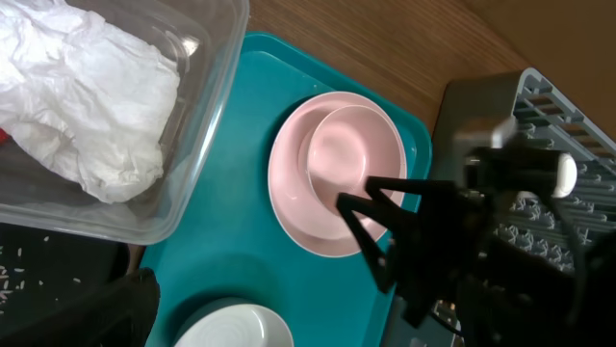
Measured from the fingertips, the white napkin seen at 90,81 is 234 mm away.
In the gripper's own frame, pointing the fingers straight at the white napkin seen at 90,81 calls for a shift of 162 mm to the left and 33 mm up.
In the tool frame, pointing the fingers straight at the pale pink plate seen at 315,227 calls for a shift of 7 mm to the right and 143 mm down.
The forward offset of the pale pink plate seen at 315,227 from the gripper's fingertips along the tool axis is 228 mm.
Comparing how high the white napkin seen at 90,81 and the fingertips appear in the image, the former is higher.
